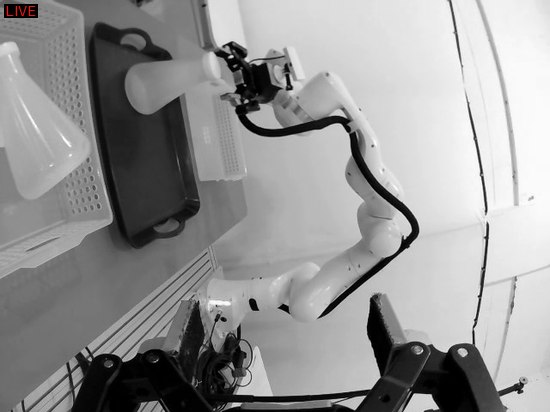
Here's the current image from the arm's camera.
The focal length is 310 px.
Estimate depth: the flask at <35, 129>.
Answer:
Around 24.4 cm
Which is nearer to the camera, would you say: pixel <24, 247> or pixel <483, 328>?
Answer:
Pixel <24, 247>
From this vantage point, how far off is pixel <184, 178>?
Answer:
Around 70.3 cm
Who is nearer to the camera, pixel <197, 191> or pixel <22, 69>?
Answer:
Pixel <22, 69>
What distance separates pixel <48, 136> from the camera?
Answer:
Around 25.6 cm
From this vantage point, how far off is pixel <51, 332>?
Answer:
Around 29.2 cm
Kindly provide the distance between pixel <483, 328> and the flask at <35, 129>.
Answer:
Around 233.8 cm
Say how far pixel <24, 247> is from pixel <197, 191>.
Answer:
Around 47.7 cm
